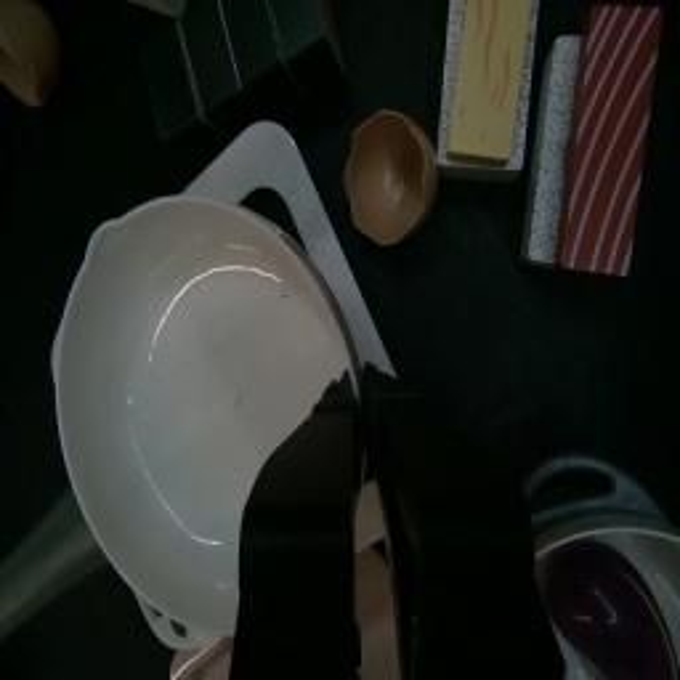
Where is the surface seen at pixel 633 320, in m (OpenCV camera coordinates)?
(0.124, -0.006, 0.176)

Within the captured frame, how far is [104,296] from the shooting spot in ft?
0.491

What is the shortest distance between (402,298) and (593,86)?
0.317 ft

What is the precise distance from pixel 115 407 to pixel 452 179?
161 mm

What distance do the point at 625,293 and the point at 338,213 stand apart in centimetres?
13.0

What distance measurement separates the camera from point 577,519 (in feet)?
0.486

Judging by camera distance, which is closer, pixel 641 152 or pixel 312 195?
pixel 641 152

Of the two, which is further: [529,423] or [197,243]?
[529,423]

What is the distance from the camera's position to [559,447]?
185 mm

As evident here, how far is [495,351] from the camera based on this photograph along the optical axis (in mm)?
190

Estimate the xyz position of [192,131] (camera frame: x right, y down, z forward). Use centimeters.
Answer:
(-7.2, -7.5, 20.0)

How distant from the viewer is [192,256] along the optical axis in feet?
0.495

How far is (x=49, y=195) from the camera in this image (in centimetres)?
24.6

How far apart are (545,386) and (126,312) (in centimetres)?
17.6

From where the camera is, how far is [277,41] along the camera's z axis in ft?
0.588

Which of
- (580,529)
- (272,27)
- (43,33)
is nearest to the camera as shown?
(580,529)

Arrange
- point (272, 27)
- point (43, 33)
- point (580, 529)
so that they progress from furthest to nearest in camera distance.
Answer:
point (43, 33), point (272, 27), point (580, 529)

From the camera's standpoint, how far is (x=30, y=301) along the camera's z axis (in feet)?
0.825

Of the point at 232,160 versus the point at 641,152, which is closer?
the point at 641,152

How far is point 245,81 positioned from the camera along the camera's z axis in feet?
0.606

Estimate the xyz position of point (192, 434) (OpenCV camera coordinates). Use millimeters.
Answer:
(-59, 28, 163)

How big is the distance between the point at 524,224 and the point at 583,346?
4.8cm

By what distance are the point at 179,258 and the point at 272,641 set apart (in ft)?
0.372
